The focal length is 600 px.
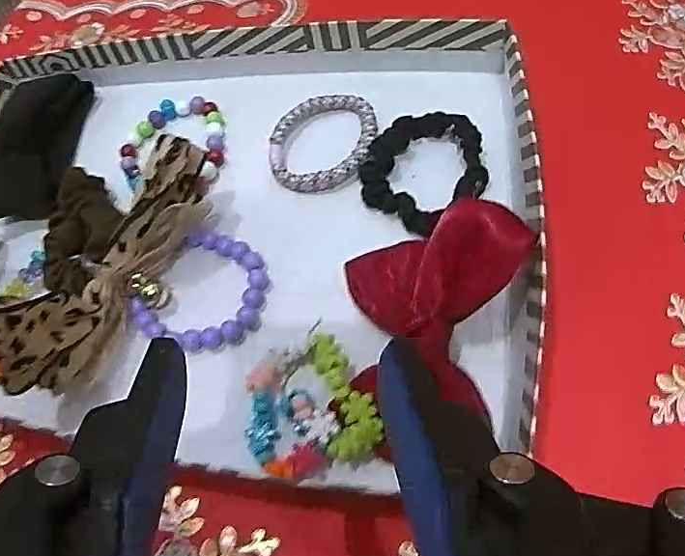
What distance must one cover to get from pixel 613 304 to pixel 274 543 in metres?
0.173

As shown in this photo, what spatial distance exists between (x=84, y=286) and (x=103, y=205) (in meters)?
0.041

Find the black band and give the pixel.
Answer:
[422,163]

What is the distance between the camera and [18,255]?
0.302 m

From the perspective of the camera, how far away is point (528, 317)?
0.221 metres

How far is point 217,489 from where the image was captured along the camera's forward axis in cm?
23.3

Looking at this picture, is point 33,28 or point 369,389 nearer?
point 369,389

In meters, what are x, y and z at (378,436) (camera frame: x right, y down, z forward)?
(0.014, 0.060, 0.219)

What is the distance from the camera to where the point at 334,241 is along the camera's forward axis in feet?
0.905

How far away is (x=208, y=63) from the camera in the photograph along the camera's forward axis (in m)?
0.329

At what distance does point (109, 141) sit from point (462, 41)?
212mm

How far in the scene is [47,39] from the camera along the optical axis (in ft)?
1.319

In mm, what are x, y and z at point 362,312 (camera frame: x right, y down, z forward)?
(9, 15, 256)

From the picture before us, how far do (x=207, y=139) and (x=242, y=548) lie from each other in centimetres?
20.8

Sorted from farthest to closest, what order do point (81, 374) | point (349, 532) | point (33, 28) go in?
point (33, 28), point (81, 374), point (349, 532)

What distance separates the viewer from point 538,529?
0.072 metres

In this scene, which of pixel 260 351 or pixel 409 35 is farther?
pixel 409 35

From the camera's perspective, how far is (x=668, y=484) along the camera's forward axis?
0.679 ft
